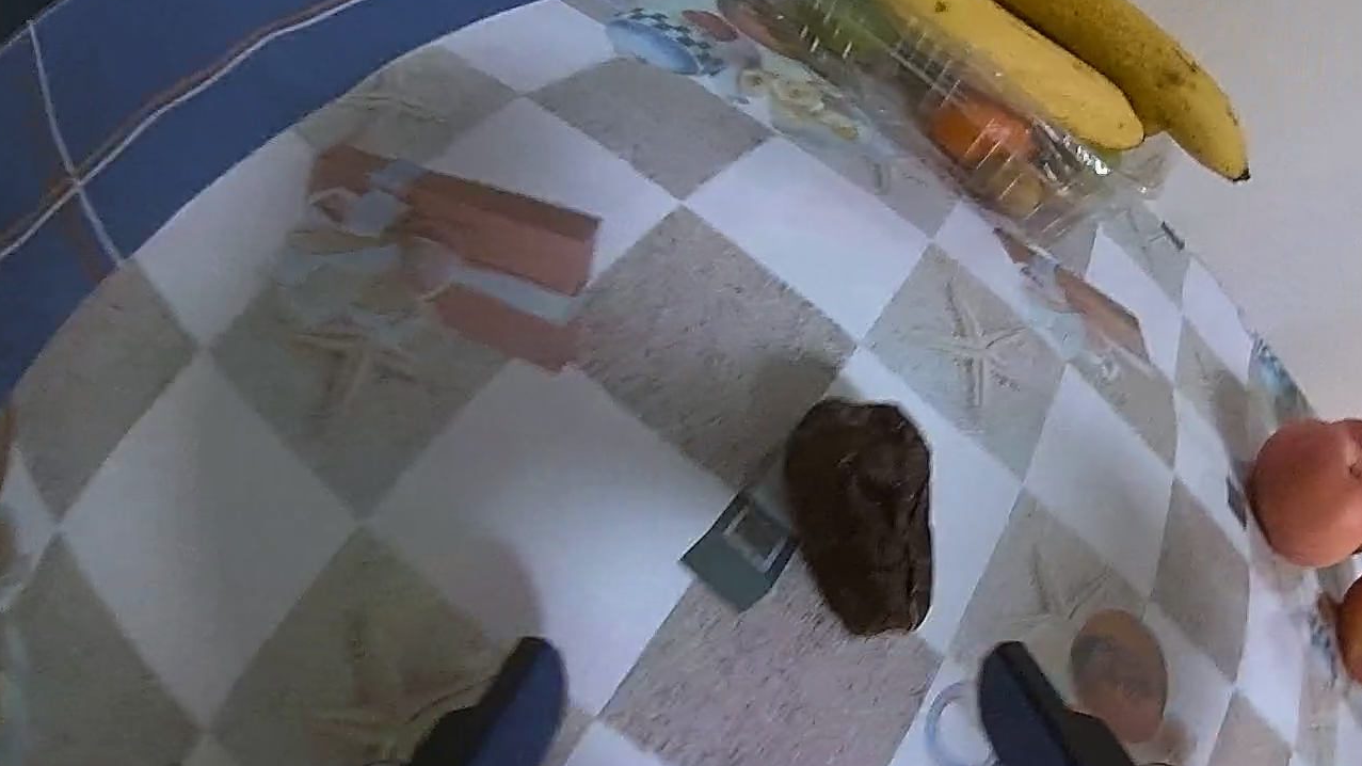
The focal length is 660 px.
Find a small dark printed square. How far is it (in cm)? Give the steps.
Pixel: (737, 549)
Opposite edges: (728, 504), (791, 558)
Apparent size = √((791 - 728)² + (558 - 504)²) = 83 px
True size ≈ 2.0 cm
Depth = focal length × true size / apparent size = 660 × 2.0 / 83 = 15.9 cm
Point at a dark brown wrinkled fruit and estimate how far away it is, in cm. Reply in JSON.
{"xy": [860, 528], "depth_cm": 14.1}
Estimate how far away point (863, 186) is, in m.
0.220
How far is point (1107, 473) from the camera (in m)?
0.214
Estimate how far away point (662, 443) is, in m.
0.157
